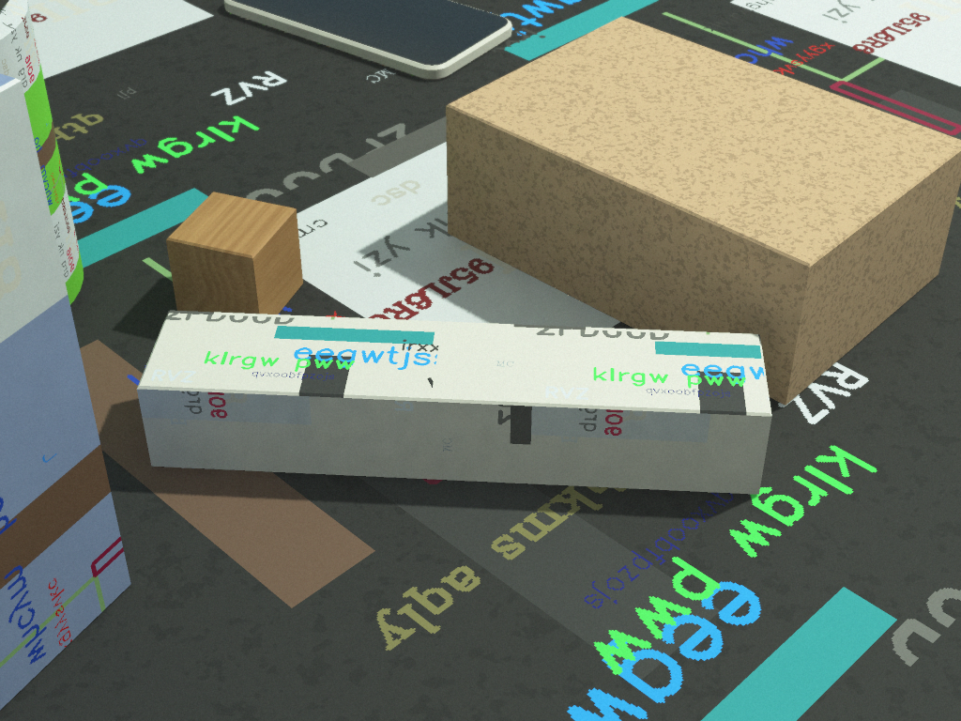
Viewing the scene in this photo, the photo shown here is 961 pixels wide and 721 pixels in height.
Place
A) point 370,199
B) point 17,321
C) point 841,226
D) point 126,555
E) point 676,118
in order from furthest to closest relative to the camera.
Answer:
point 370,199, point 676,118, point 841,226, point 126,555, point 17,321

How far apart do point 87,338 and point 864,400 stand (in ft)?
0.972

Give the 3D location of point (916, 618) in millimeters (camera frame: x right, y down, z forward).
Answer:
(135, 80, 439)

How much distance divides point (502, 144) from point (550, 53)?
7.0cm

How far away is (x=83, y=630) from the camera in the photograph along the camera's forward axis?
1.426 feet

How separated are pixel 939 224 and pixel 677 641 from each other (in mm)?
226

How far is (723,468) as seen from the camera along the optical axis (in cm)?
47.5

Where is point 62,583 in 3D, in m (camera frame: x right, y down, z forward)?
(-0.123, 0.066, 0.417)

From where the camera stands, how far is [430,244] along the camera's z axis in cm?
60.4

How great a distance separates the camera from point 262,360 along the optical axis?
0.481 m

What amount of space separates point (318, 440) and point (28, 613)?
0.373 feet

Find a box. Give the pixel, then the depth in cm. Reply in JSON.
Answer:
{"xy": [458, 401], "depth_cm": 46.5}

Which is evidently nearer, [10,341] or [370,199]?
[10,341]

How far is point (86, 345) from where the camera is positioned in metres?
0.548

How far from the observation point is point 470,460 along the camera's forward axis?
0.481 m

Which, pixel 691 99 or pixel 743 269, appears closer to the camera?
pixel 743 269

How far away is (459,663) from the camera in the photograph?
1.393ft

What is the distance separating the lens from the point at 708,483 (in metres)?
0.480
